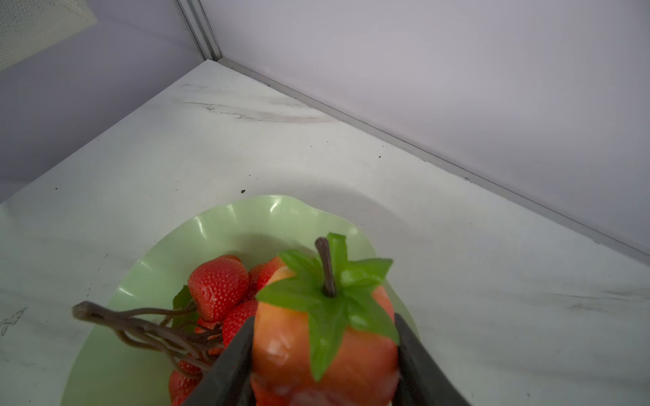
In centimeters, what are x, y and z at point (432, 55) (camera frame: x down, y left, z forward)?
(-13.6, -11.5, 23.5)

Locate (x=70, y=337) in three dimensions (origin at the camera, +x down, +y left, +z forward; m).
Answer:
(0.129, 0.244, 0.222)

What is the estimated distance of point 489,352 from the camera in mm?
187

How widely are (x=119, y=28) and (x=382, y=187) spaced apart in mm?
478

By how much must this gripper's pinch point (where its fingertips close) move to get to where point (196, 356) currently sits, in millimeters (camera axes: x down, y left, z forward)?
(40, 74, 42)

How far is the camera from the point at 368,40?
26.7 cm

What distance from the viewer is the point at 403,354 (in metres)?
0.072

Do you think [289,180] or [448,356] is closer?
[448,356]

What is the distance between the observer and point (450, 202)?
0.255 m

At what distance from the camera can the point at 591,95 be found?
0.596ft

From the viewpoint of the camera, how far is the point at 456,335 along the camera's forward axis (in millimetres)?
195

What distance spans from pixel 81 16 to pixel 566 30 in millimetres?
448

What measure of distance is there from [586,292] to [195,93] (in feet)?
1.810

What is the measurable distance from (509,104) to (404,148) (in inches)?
4.30

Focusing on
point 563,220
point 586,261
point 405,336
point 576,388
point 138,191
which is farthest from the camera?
point 138,191

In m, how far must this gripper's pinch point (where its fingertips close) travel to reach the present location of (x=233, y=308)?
0.084

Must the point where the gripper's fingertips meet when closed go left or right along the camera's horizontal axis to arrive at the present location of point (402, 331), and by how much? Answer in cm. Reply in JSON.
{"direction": "right", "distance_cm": 2.9}

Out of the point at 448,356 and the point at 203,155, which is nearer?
the point at 448,356

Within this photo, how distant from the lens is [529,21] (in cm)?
17.7

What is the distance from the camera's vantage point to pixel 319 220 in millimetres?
194

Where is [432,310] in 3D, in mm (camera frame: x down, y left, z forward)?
(96, -100, 205)

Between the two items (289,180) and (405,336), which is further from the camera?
(289,180)

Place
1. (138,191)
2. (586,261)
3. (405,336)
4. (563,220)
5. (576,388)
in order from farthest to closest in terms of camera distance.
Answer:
(138,191) → (563,220) → (586,261) → (576,388) → (405,336)

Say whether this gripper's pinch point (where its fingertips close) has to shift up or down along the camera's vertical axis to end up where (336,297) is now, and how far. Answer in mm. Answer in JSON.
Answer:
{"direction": "up", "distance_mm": 19}

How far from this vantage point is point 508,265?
0.218m

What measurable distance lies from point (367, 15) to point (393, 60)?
5.2cm
